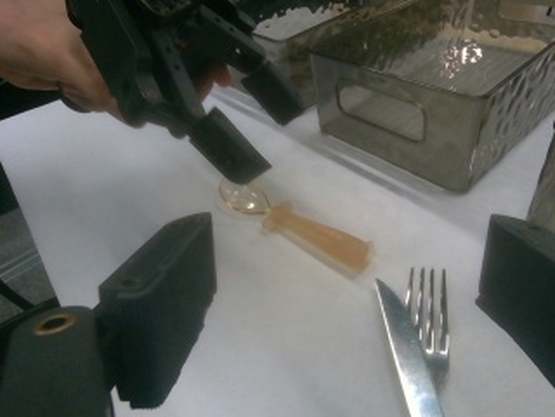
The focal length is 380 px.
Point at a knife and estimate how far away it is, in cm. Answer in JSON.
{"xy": [417, 384], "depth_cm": 17.7}
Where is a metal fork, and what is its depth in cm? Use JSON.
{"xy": [434, 343], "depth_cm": 19.4}
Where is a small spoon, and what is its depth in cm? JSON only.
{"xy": [333, 245], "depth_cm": 24.0}
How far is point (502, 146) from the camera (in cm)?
27.6
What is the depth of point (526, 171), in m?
0.280
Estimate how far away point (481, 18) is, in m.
0.434
